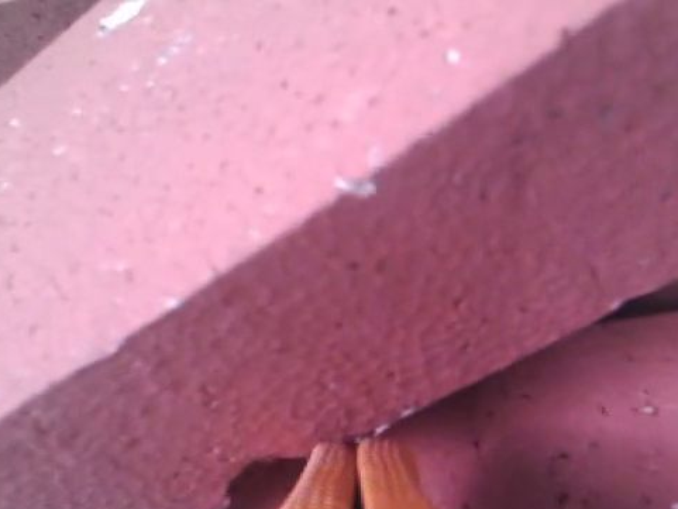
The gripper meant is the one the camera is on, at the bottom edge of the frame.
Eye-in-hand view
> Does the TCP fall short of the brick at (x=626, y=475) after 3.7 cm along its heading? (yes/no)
No
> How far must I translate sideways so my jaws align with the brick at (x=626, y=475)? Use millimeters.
53 to the right
